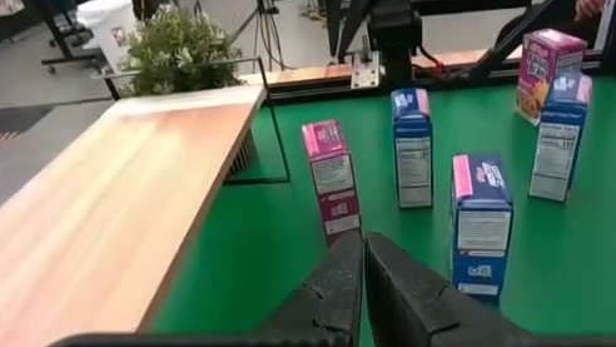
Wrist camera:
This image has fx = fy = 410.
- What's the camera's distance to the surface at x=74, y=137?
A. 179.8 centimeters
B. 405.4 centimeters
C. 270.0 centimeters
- C
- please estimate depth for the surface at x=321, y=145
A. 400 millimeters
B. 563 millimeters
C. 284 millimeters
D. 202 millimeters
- A
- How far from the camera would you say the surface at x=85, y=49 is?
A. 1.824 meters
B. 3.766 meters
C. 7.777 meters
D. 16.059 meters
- B
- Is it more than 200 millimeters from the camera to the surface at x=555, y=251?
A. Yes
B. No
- A
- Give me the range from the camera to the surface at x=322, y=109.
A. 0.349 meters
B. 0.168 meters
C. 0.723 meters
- C
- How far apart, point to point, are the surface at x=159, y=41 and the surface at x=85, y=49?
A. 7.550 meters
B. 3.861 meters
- B
